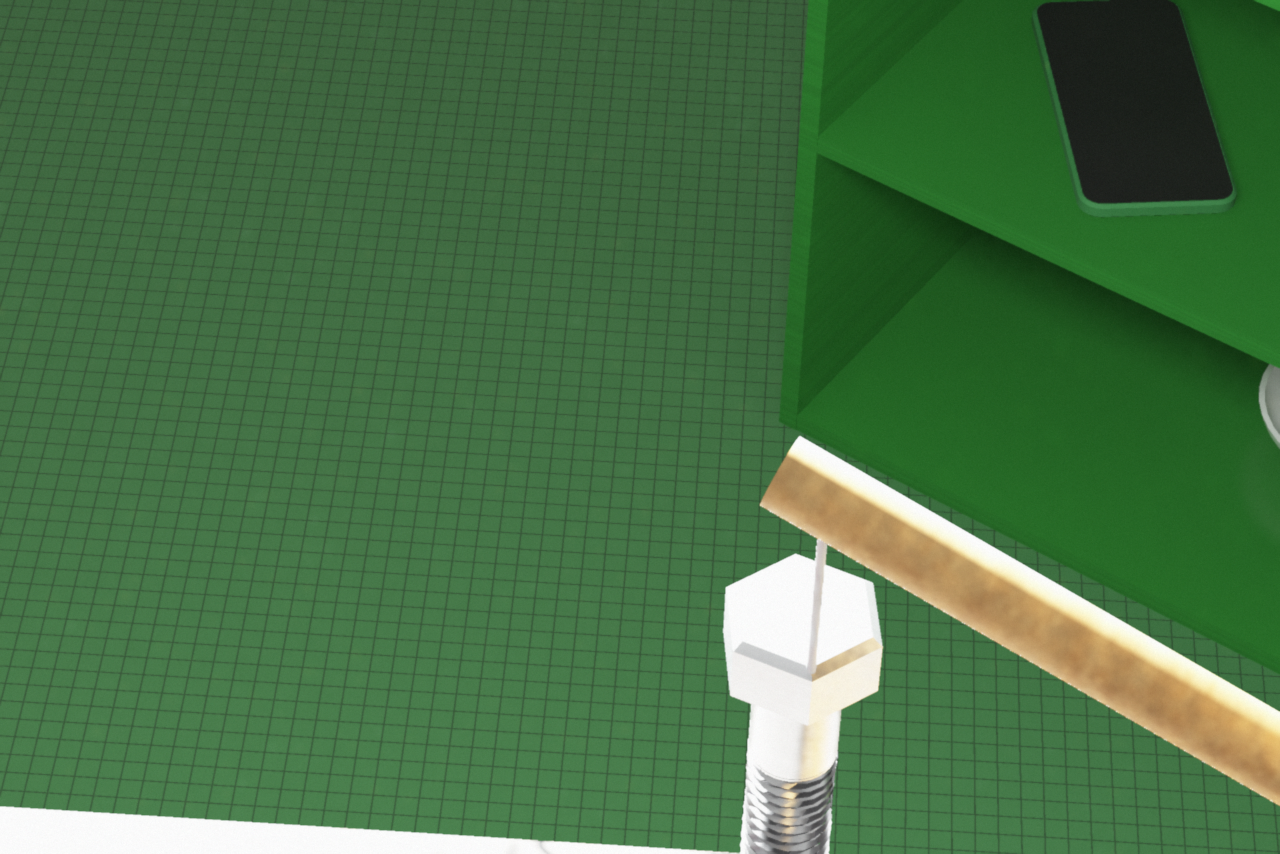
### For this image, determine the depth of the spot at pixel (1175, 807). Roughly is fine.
Approx. 1600 millimetres.

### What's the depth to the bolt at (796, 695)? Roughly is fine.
Approx. 566 millimetres.

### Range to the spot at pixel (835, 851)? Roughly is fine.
Approx. 1577 millimetres.

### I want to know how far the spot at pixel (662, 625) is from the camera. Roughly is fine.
Approx. 1674 millimetres.

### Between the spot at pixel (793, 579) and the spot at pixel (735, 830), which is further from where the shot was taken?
The spot at pixel (735, 830).

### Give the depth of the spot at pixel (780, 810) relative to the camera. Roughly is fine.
Approx. 598 millimetres.

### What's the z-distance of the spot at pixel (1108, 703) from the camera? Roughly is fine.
Approx. 526 millimetres.

